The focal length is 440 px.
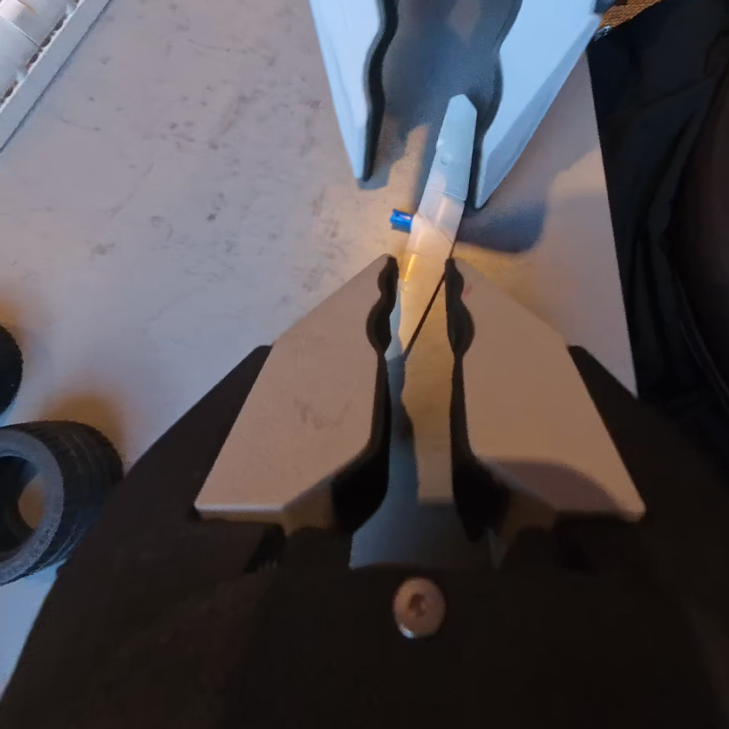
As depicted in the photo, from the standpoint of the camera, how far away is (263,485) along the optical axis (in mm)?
73

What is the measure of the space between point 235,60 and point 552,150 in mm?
129

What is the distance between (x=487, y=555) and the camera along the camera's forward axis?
0.144 m

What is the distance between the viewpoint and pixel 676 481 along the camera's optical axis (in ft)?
0.212

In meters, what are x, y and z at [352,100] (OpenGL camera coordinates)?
(-0.004, 0.081, -0.125)

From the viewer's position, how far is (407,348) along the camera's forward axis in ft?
0.493

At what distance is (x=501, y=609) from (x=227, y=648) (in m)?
0.030

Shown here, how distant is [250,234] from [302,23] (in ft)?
0.293

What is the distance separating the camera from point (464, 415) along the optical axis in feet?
0.259

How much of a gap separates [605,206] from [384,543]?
0.451 ft

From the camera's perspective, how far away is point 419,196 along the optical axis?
151 millimetres

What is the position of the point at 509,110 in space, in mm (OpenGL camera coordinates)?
(41, 73, -112)

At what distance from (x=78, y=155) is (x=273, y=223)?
0.267 ft

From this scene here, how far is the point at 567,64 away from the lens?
0.334ft

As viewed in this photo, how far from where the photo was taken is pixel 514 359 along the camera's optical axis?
0.289ft

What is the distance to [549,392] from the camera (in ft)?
0.265

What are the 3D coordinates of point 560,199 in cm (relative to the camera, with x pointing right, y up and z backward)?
(7.1, 6.0, -14.3)
